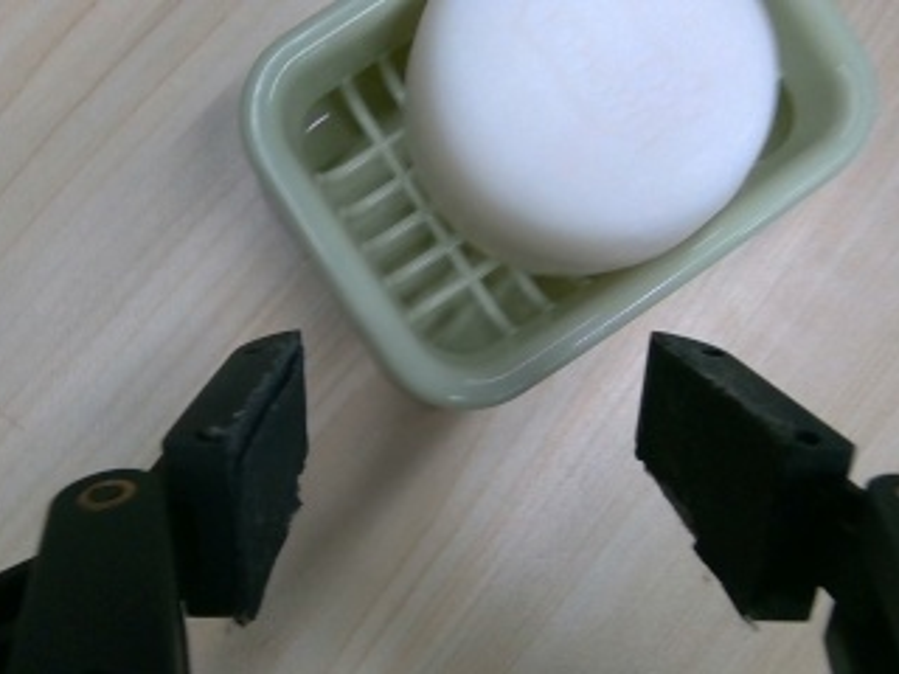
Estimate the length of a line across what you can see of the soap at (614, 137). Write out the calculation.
True size ~ 6.1 cm
Edge pixels: (414, 137), (765, 137)
Size in the image = 765 - 414 = 351 px
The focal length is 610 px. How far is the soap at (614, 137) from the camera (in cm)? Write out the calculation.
Distance from the camera = focal length * true size / size in the image = 610 * 6.1 / 351 = 10.6 cm
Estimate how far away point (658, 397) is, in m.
0.10
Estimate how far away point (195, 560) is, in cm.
7.1
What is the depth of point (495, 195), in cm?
10.4
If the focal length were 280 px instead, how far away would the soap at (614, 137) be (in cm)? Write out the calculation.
Distance from the camera = focal length * true size / size in the image = 280 * 6.1 / 351 = 4.9 cm
